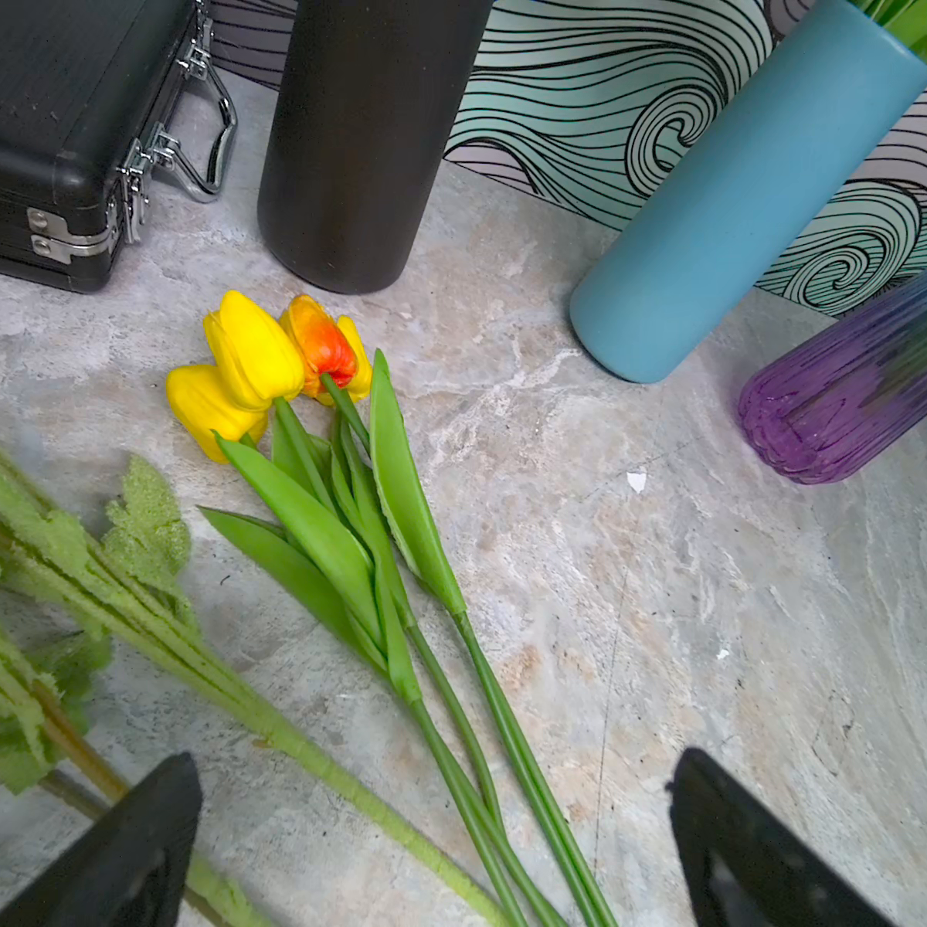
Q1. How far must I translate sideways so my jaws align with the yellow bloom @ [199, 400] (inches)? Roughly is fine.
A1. Just about 4 inches to the left.

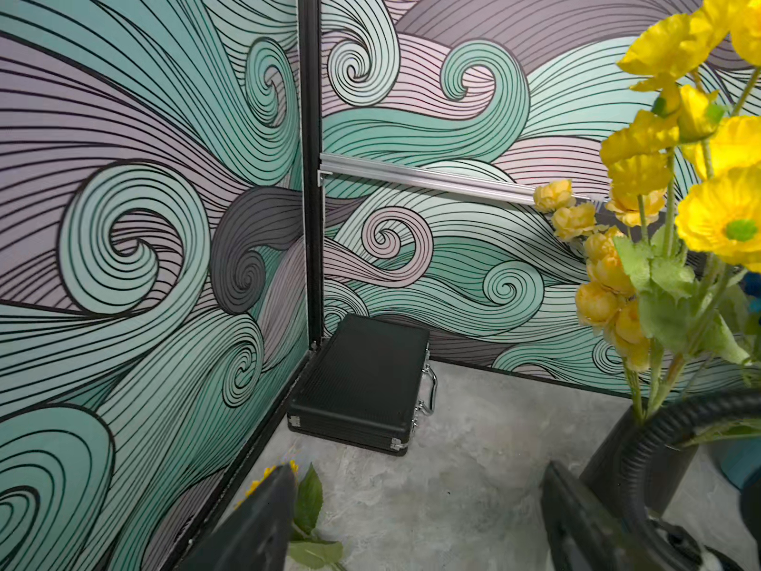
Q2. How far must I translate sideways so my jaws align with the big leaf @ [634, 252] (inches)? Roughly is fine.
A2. Just about 7 inches to the right.

